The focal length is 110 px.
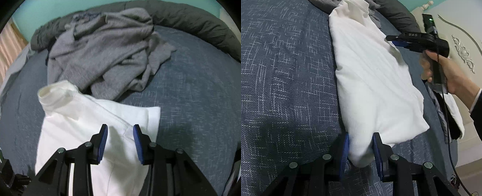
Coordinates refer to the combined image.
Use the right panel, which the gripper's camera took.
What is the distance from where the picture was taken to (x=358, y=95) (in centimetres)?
12.5

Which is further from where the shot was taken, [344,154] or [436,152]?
[436,152]

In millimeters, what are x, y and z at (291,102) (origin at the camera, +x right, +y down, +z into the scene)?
(-68, 4, 94)

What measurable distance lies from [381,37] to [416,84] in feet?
0.753

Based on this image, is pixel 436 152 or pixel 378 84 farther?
pixel 436 152

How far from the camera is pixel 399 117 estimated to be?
0.549 ft

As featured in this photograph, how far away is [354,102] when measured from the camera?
0.398ft

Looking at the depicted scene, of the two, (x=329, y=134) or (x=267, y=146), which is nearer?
(x=267, y=146)

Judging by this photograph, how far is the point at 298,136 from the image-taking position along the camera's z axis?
0.087 m

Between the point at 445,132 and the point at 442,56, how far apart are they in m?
0.387

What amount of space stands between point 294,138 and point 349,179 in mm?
76

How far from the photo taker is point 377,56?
0.220 metres

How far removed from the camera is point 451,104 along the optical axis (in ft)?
1.238

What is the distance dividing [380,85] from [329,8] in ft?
0.720

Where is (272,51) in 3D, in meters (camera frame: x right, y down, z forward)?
(-0.100, -0.054, 0.089)

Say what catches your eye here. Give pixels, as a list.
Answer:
- cream carved headboard [467, 53]

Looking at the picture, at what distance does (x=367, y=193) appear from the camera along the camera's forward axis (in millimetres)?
104

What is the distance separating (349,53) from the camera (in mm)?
159
